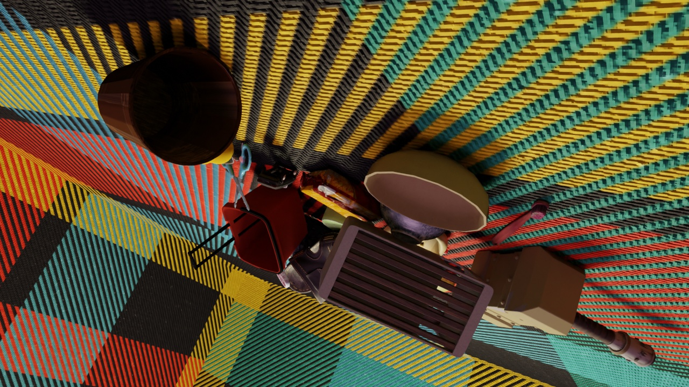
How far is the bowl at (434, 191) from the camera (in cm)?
59.4
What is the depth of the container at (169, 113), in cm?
61.5
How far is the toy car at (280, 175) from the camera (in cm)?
80.7
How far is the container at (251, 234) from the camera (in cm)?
92.3
